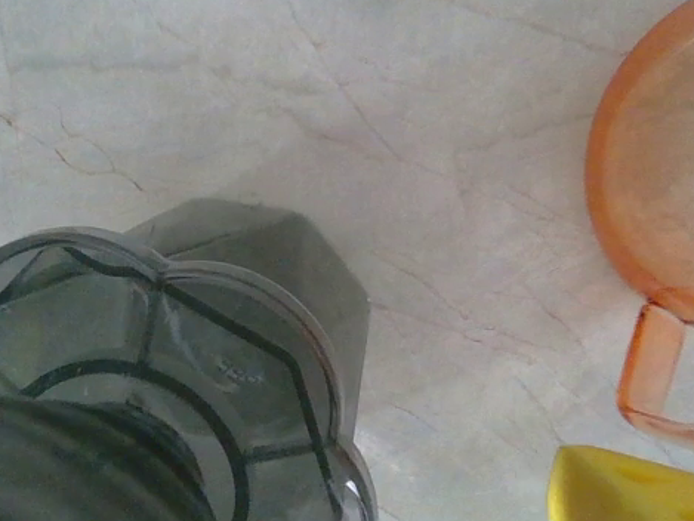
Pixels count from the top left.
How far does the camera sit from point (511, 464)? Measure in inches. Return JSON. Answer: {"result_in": 8.2}
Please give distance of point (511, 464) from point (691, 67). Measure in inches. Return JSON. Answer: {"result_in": 5.5}
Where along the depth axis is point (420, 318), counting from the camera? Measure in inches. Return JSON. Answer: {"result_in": 7.9}
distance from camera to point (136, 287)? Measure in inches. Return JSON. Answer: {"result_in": 4.0}
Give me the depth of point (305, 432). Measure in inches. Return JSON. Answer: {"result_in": 4.1}
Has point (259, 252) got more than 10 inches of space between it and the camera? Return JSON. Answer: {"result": false}
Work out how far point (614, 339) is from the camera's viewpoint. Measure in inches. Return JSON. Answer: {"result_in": 7.8}
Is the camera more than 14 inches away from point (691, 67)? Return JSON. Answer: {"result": false}
